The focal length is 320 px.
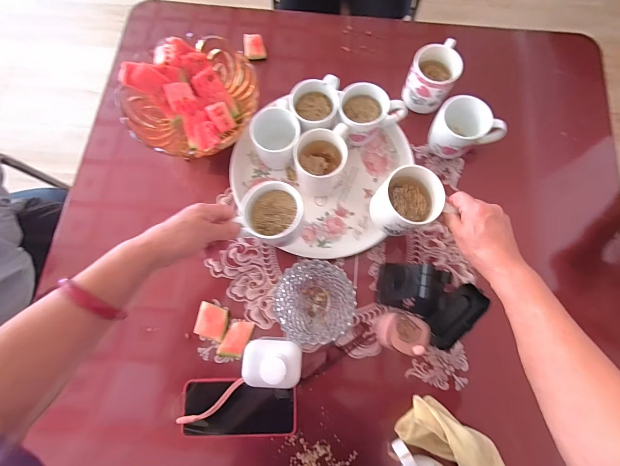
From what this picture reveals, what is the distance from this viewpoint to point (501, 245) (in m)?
0.358

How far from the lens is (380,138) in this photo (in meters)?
0.571

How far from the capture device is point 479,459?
41.3 centimetres

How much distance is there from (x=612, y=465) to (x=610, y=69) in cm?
229.0

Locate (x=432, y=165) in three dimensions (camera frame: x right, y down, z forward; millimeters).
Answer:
(220, -120, 563)

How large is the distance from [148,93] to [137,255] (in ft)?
1.004

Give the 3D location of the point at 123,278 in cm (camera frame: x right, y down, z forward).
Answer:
(-19.7, 4.8, 33.4)

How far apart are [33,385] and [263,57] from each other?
1.989ft

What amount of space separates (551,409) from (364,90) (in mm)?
473

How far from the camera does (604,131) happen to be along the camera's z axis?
1480 millimetres

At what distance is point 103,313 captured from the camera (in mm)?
319

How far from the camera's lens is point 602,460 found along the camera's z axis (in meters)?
0.257

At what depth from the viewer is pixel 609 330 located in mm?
574

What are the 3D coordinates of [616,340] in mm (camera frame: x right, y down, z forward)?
(548, 191, 563)

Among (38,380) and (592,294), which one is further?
(592,294)

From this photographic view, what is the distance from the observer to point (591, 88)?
58.66 inches

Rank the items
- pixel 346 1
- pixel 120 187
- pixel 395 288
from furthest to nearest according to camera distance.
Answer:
1. pixel 346 1
2. pixel 120 187
3. pixel 395 288

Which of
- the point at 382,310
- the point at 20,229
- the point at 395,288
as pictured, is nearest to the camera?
the point at 395,288

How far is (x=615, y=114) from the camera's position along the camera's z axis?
1.502m

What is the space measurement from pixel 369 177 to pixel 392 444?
40.4cm

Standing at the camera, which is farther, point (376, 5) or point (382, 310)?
point (376, 5)

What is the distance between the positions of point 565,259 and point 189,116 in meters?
0.739
